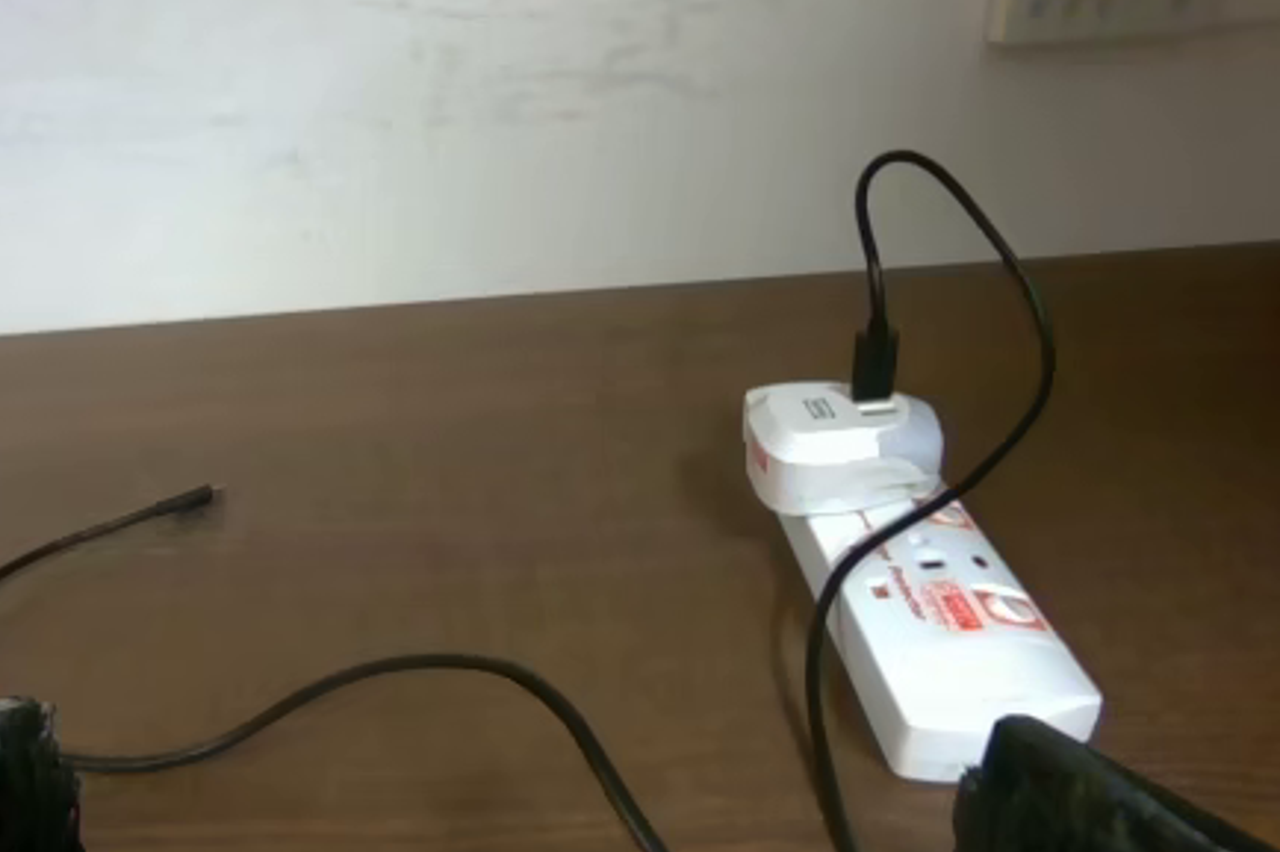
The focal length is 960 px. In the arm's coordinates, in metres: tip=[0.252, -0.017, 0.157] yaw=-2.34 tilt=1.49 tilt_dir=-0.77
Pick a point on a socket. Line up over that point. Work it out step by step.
Socket: at (933, 608)
Going straight down, the gripper lands: below the image
Error right in the image ≈ 0.124 m
Error up in the image ≈ 0.176 m
Image right, in the arm's axes = (cos(yaw), sin(yaw)) = (cos(-2.34), sin(-2.34)) = (-0.696, -0.718)
Image up, in the arm's axes = (-sin(yaw), cos(yaw)) = (0.718, -0.696)
Move = error right × image right + error up × image up = 0.124 × (-0.696, -0.718) + 0.176 × (0.718, -0.696) = (0.040, -0.212) m
Target = tip + move = (0.252, -0.017) + (0.040, -0.212) = (0.292, -0.229) m
Length of the move = √(0.040² + (-0.212)²) = 0.216 m
Lined up before the move (within 0.02 m)? 0.216 ≥ 0.02, so no
